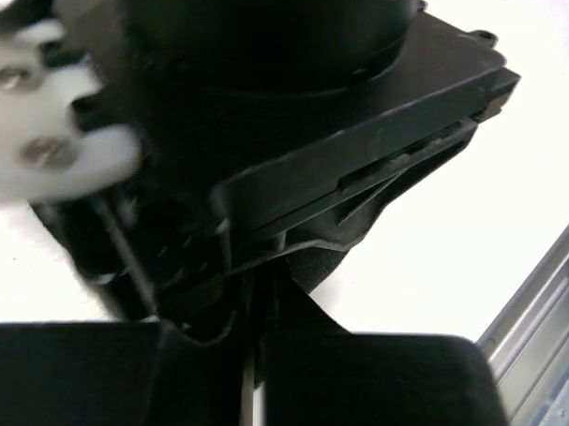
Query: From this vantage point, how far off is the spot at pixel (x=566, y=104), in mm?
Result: 273 mm.
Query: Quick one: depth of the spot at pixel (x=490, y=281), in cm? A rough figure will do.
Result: 24 cm.
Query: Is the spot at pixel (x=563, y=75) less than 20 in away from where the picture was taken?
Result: Yes.
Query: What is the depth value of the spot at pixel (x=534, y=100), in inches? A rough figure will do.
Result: 10 in.
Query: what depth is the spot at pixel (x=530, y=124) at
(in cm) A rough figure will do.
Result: 25 cm.
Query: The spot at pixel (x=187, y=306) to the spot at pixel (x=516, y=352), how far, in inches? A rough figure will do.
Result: 10 in.
